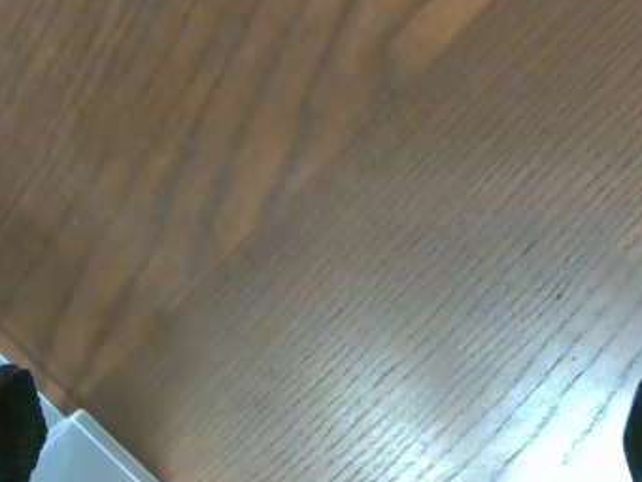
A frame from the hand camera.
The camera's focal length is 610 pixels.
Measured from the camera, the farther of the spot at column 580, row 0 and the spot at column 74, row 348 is the spot at column 74, row 348.
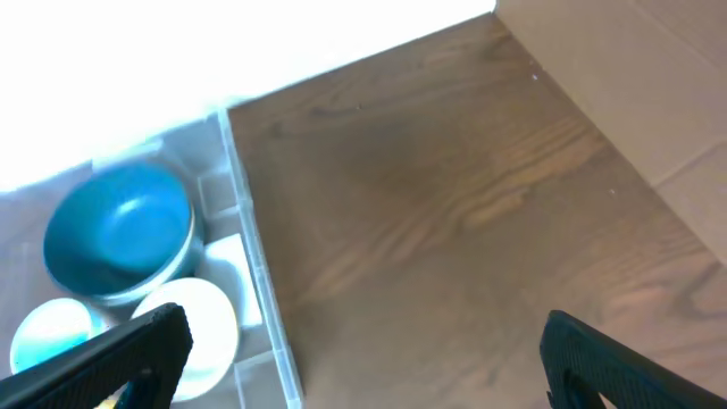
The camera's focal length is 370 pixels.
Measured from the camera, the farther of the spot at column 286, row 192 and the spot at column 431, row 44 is the spot at column 431, row 44.
